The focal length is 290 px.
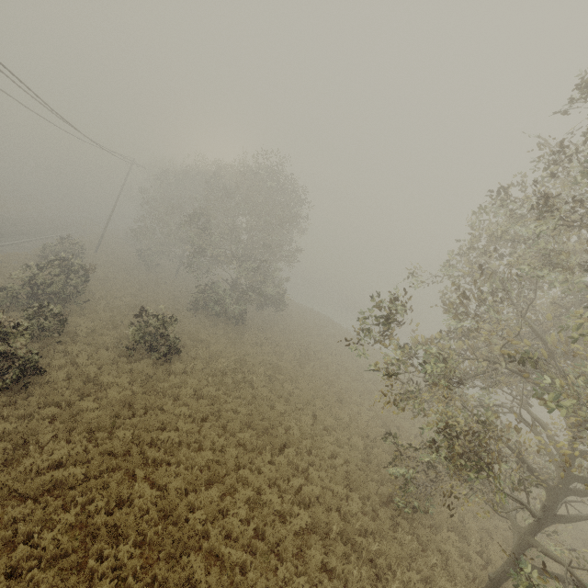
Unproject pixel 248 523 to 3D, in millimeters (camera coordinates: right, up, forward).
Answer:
(-1385, -6981, 8953)

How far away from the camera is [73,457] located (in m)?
8.88

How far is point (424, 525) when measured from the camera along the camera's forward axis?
434 inches

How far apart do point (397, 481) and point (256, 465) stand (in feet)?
22.2

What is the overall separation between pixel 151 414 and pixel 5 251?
81.5 ft

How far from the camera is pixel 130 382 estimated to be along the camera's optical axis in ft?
44.2

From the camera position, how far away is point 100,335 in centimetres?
1661

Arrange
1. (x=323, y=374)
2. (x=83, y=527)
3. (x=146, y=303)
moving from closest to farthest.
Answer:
1. (x=83, y=527)
2. (x=323, y=374)
3. (x=146, y=303)

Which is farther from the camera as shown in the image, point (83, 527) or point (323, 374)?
point (323, 374)

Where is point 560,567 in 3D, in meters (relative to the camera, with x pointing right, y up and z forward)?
(10.37, -10.62, 11.42)

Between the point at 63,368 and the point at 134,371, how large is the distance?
2.70 m

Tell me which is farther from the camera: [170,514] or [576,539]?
[576,539]

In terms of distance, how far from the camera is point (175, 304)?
25984mm

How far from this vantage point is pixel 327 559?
8.48 metres

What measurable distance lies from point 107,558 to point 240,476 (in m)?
4.23

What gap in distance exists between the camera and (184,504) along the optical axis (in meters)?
8.20

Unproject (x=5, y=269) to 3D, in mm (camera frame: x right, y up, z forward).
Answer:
(-20654, 1740, 21016)

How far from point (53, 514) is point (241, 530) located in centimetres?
475

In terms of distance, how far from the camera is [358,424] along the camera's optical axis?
16.5 meters

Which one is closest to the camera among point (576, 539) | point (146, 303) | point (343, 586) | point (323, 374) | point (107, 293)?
point (343, 586)

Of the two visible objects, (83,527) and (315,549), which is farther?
(315,549)

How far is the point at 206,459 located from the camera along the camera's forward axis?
33.5ft
